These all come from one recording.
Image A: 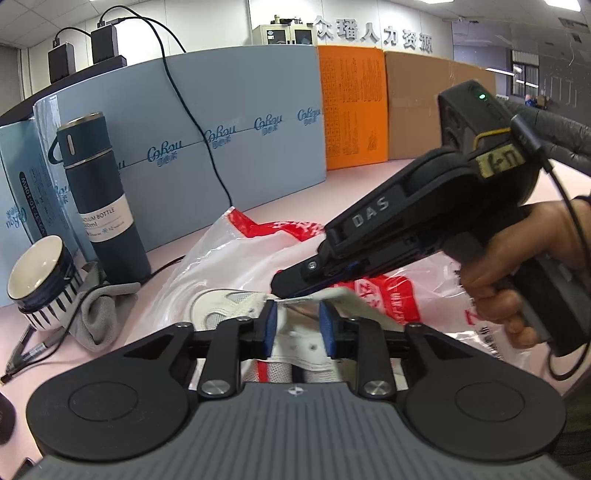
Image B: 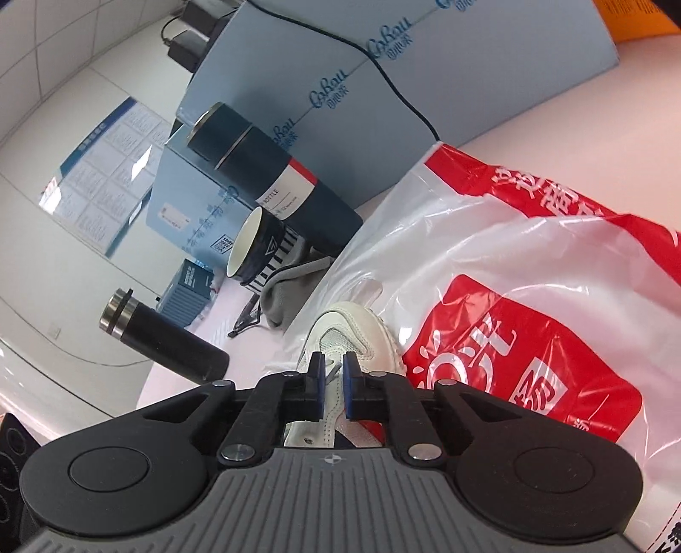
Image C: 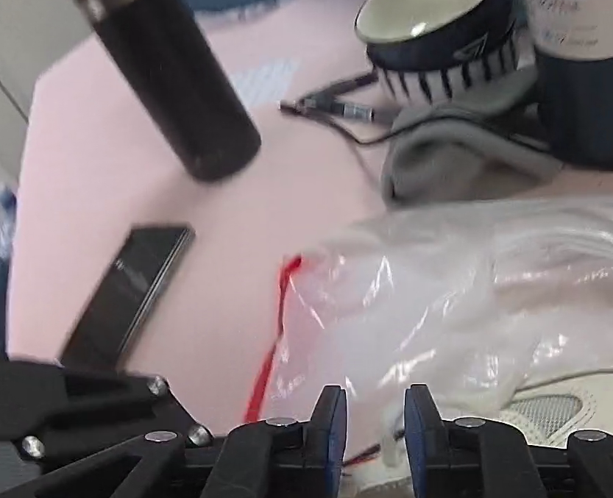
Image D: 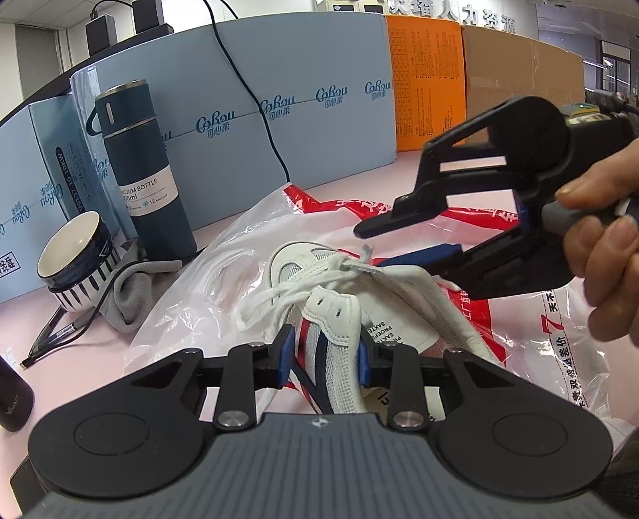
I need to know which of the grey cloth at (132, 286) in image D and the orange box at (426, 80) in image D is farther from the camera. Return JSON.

{"value": "orange box"}

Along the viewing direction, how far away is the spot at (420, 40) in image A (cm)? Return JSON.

{"value_cm": 396.2}

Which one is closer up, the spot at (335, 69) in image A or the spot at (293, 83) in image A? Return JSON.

{"value": "spot at (293, 83) in image A"}

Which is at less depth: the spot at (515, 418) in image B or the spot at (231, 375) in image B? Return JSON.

{"value": "spot at (515, 418) in image B"}

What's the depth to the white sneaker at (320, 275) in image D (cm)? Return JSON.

{"value_cm": 17.3}

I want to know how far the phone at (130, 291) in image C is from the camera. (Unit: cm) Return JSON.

{"value_cm": 38.7}

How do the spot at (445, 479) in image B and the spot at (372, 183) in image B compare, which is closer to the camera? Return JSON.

{"value": "spot at (445, 479) in image B"}

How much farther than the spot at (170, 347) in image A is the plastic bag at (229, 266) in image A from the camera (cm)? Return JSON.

{"value_cm": 23.7}

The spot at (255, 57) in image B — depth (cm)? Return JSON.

{"value_cm": 27.4}

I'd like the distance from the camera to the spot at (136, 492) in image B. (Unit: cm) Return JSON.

{"value_cm": 3.9}

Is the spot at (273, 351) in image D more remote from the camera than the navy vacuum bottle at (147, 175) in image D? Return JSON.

{"value": false}

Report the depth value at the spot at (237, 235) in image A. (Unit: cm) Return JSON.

{"value_cm": 35.6}

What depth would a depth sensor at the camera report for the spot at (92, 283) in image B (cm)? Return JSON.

{"value_cm": 171.7}

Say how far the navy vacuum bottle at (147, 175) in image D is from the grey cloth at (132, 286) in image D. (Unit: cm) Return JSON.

{"value_cm": 11.8}

